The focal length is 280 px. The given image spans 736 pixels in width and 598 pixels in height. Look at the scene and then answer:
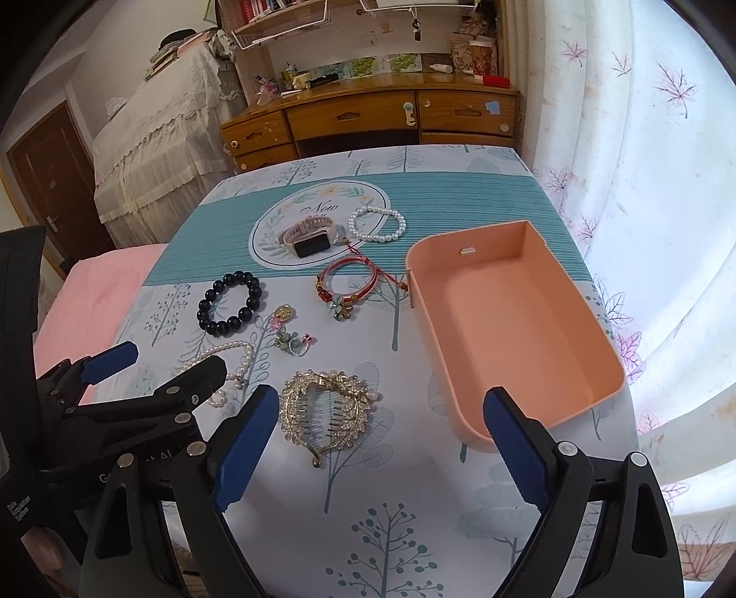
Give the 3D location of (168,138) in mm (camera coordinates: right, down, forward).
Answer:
(-1012, -852, 863)

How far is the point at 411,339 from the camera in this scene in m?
0.236

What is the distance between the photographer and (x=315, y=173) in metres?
0.461

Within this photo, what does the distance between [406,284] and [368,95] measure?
0.870 metres

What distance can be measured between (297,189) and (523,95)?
77.4 centimetres

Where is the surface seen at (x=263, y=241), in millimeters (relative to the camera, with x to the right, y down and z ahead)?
(-159, -101, 357)

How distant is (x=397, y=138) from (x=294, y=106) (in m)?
0.415

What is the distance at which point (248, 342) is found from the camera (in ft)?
0.856

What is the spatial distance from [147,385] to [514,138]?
114.1 cm

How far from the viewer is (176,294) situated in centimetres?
33.0

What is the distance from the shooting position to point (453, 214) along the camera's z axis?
32.9 cm

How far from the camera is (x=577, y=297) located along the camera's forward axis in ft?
0.612

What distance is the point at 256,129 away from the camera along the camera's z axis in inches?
35.18

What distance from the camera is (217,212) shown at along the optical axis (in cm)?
45.1

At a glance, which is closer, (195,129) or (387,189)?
(387,189)

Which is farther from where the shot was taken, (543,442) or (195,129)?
(195,129)

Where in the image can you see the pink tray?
(598, 395)

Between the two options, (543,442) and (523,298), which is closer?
(543,442)
